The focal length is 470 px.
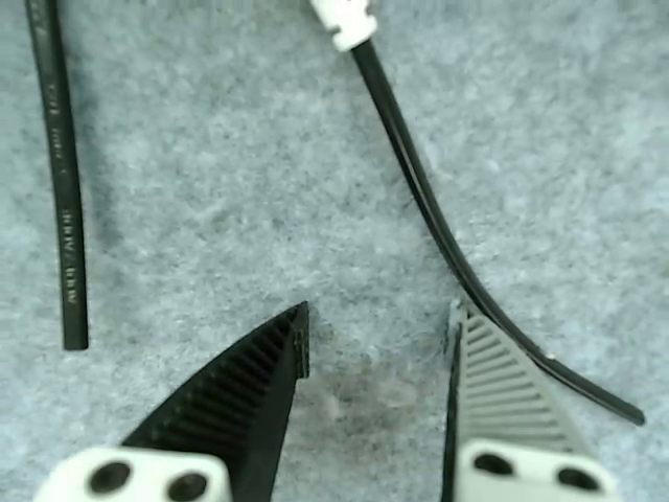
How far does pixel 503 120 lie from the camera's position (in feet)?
0.330

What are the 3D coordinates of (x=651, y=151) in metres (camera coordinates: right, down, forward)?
(0.069, -0.022, 0.103)

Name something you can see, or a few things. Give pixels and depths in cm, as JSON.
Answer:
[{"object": "white plug", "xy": [344, 24], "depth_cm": 8.4}]

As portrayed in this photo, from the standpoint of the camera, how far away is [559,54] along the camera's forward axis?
0.095m

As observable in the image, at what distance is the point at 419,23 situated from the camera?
0.093m

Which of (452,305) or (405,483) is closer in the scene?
(452,305)

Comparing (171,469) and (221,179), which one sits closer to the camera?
(171,469)

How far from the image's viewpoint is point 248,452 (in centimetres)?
8.1

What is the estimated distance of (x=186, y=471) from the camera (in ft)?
0.227

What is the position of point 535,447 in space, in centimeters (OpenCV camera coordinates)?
(3.2, 3.1, 7.6)

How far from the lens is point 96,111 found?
4.02 inches

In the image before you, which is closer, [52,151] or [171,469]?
[171,469]

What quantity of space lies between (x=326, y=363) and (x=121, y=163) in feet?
0.236

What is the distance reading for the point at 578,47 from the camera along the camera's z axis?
0.094m

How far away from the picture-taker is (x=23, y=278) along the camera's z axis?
0.120 meters

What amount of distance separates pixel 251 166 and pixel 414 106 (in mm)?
38

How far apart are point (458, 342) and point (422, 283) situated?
18 millimetres
